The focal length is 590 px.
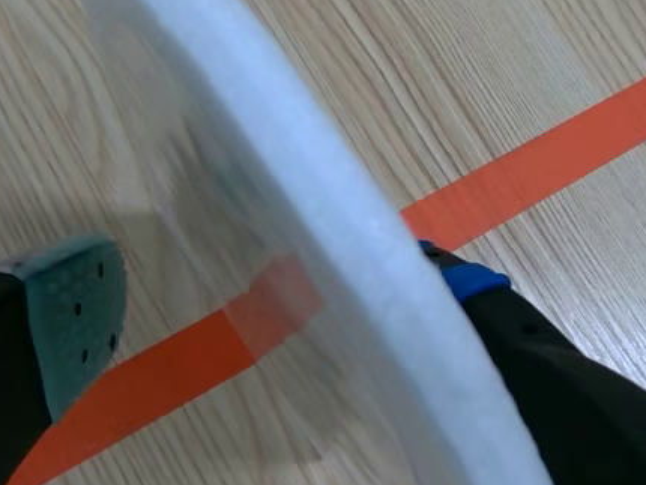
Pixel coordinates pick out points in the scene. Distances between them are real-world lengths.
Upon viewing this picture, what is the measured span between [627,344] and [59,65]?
0.725ft

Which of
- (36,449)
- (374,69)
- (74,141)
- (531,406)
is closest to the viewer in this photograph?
(531,406)

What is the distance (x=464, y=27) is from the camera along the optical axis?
0.225m

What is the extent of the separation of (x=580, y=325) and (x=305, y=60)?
135mm

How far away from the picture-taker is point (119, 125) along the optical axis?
19.9cm

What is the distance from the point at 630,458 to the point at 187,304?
5.65 inches

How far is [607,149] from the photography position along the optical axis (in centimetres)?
22.3

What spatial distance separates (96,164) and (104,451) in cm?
9.3

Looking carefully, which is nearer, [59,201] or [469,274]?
[469,274]

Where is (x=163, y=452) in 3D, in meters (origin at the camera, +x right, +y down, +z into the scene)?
(-0.050, 0.065, 0.180)

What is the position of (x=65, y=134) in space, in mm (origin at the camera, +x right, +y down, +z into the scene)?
(-87, -37, 196)

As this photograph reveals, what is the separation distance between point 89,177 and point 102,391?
7.0 cm

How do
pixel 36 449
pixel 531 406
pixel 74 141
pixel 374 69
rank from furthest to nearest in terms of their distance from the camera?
pixel 374 69 > pixel 74 141 > pixel 36 449 > pixel 531 406

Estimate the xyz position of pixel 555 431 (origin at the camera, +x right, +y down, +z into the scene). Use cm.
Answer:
(3.4, 2.8, 8.8)

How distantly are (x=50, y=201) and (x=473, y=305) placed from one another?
0.146 m

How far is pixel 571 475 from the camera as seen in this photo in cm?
8.4

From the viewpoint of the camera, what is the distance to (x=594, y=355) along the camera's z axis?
0.205 m

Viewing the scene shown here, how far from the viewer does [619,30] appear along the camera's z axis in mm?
235

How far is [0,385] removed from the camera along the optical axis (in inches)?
4.00

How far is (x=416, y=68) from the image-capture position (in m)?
0.219

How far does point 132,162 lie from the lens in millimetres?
197

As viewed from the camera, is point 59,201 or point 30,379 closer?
point 30,379

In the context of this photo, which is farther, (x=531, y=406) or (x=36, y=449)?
(x=36, y=449)
